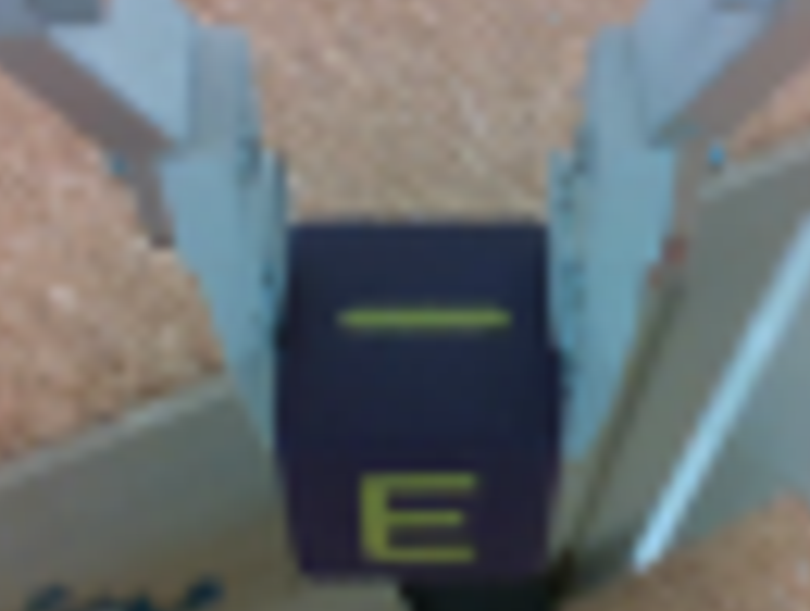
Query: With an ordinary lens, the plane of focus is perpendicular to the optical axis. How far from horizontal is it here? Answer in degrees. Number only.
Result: 31
